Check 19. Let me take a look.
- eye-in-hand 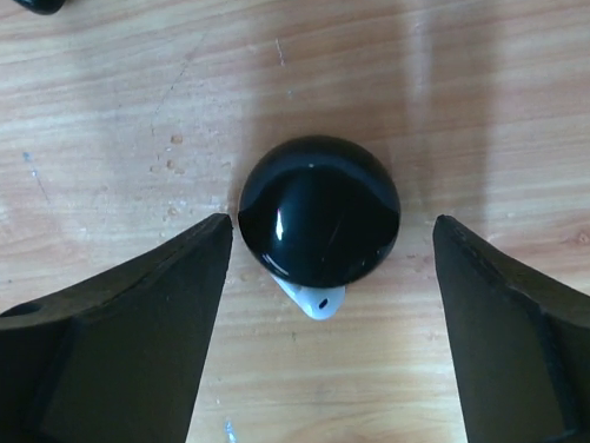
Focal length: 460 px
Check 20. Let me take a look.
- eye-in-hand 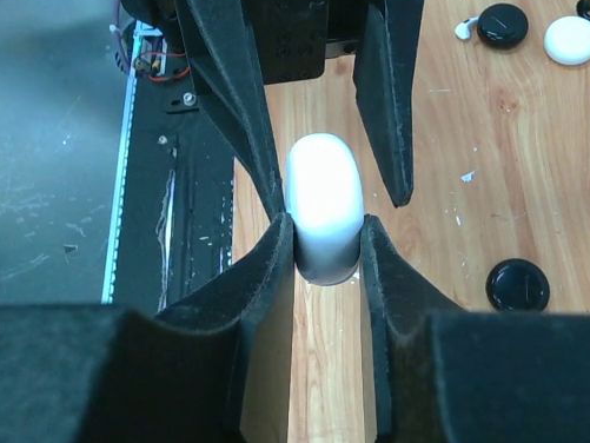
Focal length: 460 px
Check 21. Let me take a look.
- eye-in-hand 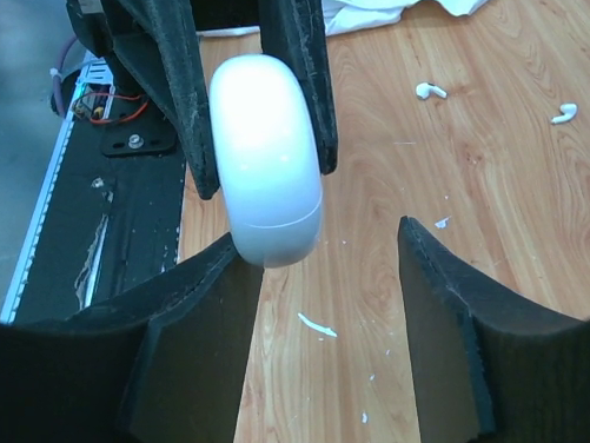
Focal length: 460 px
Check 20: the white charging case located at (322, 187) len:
4.7cm
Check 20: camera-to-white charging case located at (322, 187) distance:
13.2cm
